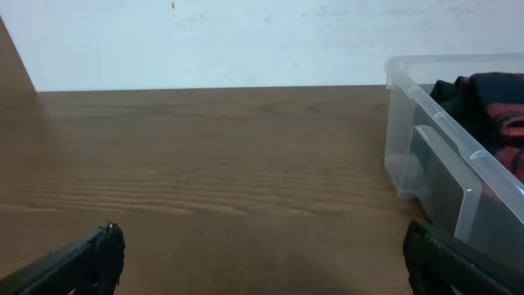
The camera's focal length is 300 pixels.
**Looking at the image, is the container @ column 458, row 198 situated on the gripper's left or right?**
right

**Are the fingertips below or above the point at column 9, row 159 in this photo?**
below

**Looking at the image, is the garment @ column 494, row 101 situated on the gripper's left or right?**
right

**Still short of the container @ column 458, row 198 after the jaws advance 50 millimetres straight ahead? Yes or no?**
yes

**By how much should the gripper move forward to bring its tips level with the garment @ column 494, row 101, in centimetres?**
13.7 centimetres

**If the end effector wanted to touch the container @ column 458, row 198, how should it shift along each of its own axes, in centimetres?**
15.4 centimetres to the right, 7.1 centimetres down, 10.7 centimetres forward

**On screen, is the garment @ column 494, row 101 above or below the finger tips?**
above

